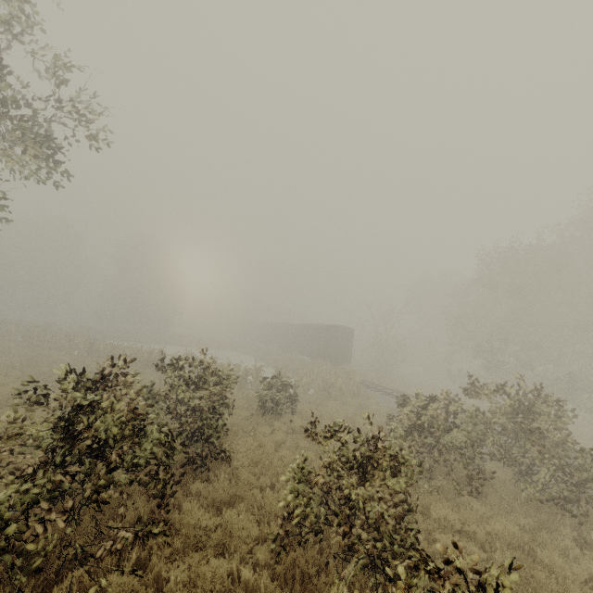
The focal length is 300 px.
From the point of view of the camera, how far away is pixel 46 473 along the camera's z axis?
4.14 metres

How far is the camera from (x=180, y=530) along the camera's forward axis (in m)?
5.59

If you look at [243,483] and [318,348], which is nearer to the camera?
[243,483]

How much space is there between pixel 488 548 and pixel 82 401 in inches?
314

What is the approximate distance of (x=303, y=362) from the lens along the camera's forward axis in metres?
30.3

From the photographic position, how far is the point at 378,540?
4.54m

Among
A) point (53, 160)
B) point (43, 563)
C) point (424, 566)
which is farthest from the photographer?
point (53, 160)

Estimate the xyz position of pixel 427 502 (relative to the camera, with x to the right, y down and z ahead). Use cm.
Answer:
(324, 509, 732)

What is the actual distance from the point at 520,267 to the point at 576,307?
173 inches

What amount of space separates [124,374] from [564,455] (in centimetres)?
1090

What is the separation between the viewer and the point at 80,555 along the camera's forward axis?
446 centimetres

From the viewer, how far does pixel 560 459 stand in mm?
7828

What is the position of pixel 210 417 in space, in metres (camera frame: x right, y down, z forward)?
(-2.35, 3.32, 8.14)

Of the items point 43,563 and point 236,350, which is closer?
point 43,563

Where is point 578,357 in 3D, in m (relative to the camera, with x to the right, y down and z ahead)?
(19.88, 4.28, 20.89)

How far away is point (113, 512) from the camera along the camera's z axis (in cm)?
559

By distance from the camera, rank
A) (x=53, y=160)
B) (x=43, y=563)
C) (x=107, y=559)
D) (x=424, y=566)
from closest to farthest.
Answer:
(x=424, y=566) < (x=43, y=563) < (x=107, y=559) < (x=53, y=160)

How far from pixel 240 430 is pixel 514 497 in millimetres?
8668

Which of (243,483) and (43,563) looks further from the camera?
(243,483)

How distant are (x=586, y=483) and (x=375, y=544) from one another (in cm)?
717
